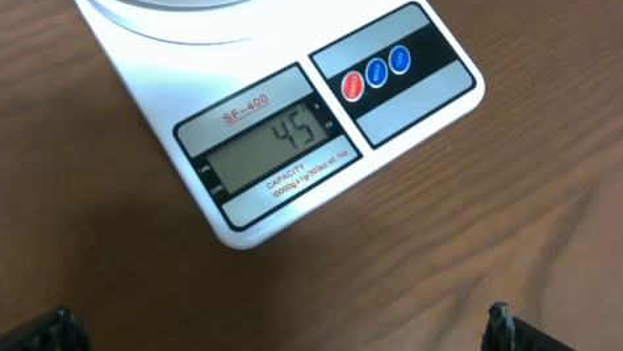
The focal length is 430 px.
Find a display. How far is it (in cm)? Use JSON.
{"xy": [291, 133], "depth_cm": 19.1}
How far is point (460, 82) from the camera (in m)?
0.21
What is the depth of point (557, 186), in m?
0.21
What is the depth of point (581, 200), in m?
0.21
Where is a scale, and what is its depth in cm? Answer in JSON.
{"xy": [293, 83], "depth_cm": 19.7}
